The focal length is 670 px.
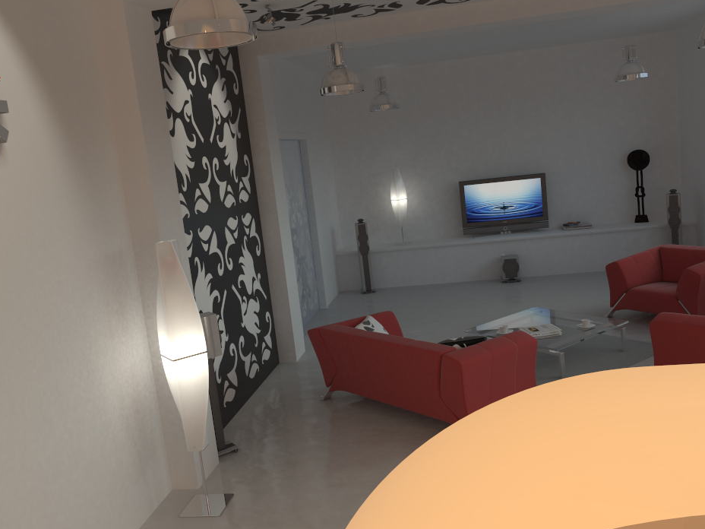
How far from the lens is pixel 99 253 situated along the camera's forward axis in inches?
162

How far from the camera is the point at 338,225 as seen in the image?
1138 cm

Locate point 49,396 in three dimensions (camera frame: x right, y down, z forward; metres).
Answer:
(-1.58, 0.69, 3.54)

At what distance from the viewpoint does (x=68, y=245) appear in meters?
3.81

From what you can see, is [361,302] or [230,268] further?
[361,302]

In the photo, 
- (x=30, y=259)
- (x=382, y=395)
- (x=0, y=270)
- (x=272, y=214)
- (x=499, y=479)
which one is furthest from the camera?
(x=272, y=214)

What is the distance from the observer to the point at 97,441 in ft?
12.9

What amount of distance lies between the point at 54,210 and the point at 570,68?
8877 mm

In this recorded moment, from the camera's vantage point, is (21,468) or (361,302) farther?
(361,302)

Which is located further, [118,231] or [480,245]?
[480,245]

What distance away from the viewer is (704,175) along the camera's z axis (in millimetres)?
9427

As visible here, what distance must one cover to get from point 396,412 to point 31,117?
3.60m

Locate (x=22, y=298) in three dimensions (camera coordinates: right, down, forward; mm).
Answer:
(-1650, 169, 3389)

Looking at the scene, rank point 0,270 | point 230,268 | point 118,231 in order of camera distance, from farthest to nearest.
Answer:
point 230,268
point 118,231
point 0,270

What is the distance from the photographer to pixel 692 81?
377 inches

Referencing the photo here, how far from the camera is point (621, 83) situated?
1038 cm

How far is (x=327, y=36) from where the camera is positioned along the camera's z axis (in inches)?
267

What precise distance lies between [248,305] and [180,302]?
248 centimetres

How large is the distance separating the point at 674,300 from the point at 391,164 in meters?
5.42

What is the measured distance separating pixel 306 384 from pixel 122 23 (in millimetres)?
3779

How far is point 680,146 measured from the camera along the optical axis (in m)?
10.4

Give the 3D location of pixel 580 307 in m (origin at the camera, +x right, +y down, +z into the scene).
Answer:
(2.84, 0.54, 8.38)

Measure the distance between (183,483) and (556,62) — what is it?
860 cm
